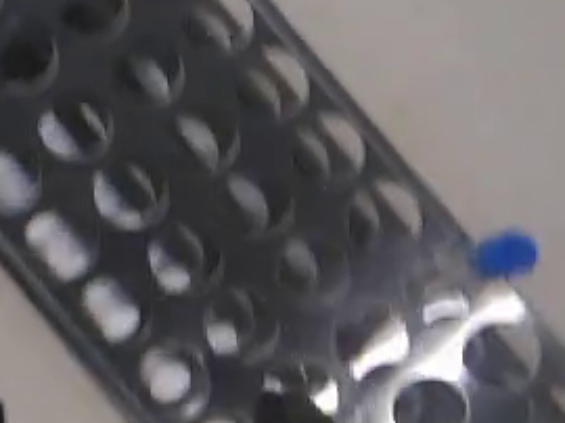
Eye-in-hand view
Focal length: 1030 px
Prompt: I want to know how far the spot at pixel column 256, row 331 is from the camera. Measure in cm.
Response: 29.5 centimetres

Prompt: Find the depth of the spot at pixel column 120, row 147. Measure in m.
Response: 0.290 metres

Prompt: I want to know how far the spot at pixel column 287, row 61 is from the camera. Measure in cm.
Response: 30.2 centimetres

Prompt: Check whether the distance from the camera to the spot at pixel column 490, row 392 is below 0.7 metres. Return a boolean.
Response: true

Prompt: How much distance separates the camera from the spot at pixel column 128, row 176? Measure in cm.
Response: 29.1 centimetres

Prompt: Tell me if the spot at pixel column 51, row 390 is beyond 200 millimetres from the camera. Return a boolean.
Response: true

